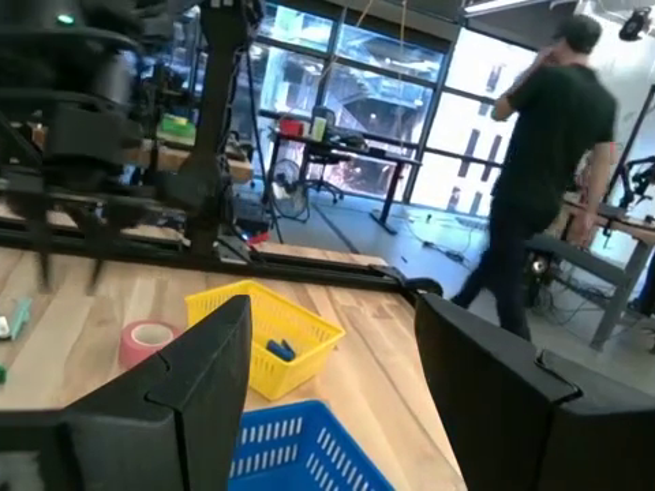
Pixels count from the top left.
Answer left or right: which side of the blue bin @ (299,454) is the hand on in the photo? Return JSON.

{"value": "right"}

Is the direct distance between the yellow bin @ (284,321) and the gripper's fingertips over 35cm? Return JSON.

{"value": true}

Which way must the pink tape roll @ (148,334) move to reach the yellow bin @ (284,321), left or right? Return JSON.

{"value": "right"}

